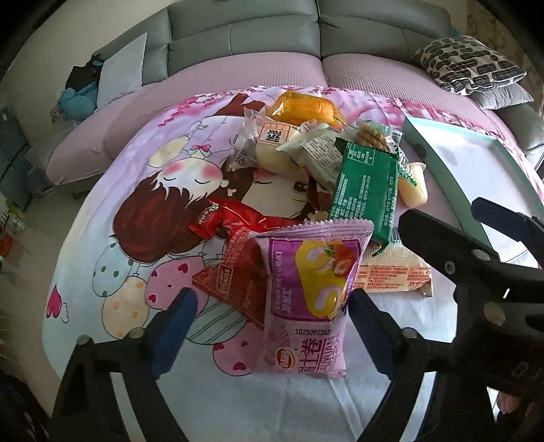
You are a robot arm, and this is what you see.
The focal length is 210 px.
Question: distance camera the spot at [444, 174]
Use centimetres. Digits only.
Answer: 16.8

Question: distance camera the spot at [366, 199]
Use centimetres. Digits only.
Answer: 11.7

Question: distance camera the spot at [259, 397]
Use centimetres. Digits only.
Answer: 11.1

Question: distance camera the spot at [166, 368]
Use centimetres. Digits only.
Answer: 6.5

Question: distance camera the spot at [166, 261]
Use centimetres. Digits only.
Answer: 17.3

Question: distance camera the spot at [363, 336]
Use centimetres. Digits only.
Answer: 8.5

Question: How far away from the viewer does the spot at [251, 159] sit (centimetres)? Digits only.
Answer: 21.5

